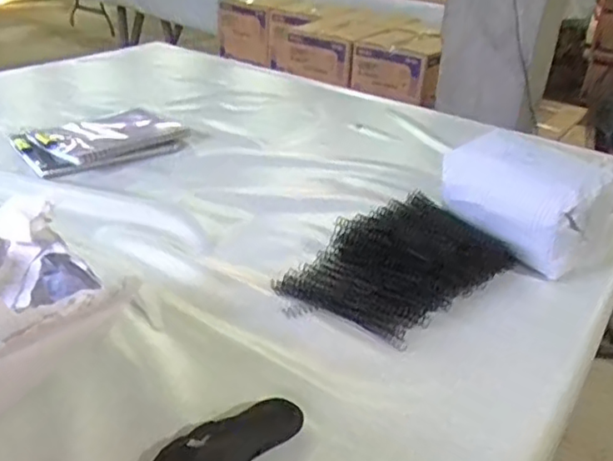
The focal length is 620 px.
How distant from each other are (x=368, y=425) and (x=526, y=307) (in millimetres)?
268

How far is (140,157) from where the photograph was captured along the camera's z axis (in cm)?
94.6

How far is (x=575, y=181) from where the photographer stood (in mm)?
659

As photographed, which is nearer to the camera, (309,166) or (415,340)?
(415,340)

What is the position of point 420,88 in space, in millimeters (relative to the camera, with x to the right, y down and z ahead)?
(353, -439, 1935)

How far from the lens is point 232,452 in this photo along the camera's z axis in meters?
0.464

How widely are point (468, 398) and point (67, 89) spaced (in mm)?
1254

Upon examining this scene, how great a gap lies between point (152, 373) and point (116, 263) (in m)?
0.207

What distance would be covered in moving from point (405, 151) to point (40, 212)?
63.9 cm

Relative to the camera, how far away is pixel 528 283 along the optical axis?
2.325ft

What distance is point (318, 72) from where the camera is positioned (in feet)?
6.850

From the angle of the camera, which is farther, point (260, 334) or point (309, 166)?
point (309, 166)

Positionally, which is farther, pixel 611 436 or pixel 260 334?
pixel 611 436

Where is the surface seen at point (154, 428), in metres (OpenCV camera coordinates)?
(-0.123, 0.159, 0.492)

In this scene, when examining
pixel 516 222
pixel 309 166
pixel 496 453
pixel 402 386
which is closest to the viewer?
pixel 496 453

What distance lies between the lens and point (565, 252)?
0.687 meters

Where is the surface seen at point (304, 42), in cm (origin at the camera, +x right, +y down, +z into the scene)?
(-0.7, -61.9, 206.2)

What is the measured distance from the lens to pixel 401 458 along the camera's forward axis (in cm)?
47.1

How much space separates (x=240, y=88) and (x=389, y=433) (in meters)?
0.946

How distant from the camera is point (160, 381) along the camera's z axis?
540 mm

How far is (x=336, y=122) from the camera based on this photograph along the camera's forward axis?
110.6 cm

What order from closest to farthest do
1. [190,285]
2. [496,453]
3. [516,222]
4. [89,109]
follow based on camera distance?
[496,453]
[190,285]
[516,222]
[89,109]

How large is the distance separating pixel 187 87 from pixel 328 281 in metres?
0.835
